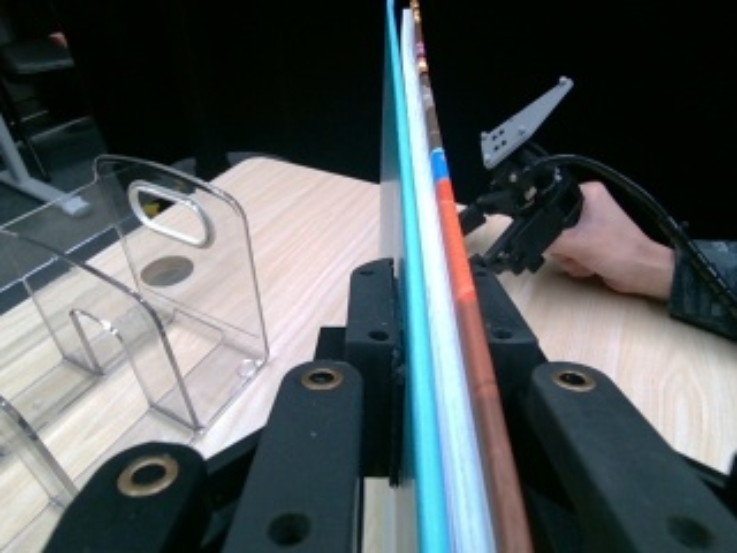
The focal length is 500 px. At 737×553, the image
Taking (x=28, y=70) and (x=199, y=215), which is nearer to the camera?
(x=199, y=215)

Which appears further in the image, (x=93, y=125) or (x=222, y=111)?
(x=93, y=125)

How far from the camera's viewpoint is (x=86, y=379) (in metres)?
0.381

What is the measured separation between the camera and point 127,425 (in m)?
0.351

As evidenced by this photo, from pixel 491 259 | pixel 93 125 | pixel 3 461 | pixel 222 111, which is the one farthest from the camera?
pixel 93 125

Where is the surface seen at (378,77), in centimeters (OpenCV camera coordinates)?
(2.8, -51.9, 129.8)

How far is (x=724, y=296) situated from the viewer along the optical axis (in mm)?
392

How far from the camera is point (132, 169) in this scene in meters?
0.350

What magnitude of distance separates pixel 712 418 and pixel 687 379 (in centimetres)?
3.7

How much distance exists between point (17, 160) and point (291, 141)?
1023 mm

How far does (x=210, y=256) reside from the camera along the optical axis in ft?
1.195

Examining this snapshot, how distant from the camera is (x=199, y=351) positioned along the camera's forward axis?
0.408m

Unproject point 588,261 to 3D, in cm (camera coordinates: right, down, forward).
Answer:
(19.2, -1.3, 43.1)

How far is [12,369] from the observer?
0.389 meters

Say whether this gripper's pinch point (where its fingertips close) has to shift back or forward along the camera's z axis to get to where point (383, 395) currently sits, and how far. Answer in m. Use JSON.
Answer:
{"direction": "back", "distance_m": 0.027}

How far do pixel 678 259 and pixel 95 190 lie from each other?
1.537 ft

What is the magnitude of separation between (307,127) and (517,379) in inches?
59.69

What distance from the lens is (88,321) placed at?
13.67 inches

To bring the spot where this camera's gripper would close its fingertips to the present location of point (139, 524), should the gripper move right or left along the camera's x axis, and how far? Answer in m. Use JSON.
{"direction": "left", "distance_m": 0.035}

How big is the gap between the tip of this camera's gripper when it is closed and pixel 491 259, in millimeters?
318

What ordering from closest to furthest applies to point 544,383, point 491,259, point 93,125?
point 544,383, point 491,259, point 93,125

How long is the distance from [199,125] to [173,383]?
1.379 m

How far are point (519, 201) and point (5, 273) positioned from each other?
38.5cm

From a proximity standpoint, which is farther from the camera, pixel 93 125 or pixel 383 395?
pixel 93 125

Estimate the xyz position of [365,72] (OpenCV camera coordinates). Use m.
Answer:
(-0.008, -0.535, 1.309)

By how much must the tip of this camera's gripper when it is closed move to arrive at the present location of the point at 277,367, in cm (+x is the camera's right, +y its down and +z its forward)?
(-8.2, 6.4, 28.1)

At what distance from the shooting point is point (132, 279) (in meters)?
0.476
